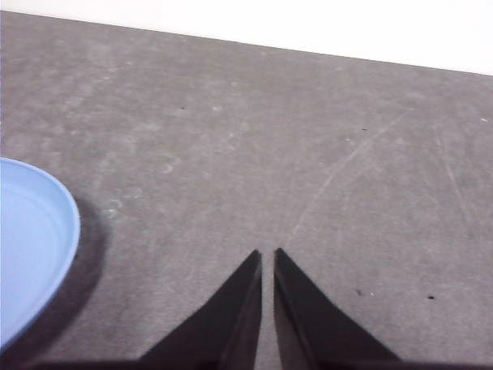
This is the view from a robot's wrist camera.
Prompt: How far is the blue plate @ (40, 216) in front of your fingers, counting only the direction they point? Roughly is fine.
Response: 13 centimetres

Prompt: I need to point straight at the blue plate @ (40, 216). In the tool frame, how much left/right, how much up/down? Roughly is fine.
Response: 16 centimetres to the left / 5 centimetres down

